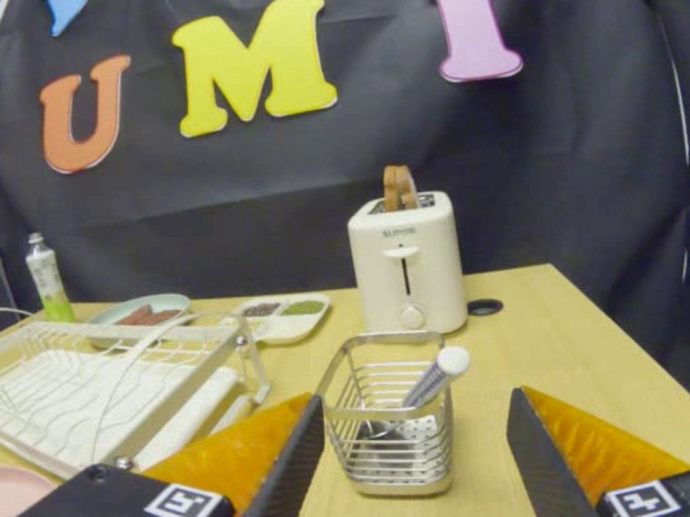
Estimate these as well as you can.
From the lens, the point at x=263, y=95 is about 73 centimetres away.
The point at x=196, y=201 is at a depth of 80 centimetres.
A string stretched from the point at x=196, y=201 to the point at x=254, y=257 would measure 18 centimetres.
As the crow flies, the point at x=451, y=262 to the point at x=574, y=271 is 44 centimetres.
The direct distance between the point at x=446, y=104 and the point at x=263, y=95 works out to 35 centimetres.
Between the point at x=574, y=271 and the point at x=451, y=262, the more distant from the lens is the point at x=574, y=271.
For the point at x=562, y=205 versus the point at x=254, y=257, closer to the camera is the point at x=562, y=205.
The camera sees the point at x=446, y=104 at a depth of 68 centimetres.
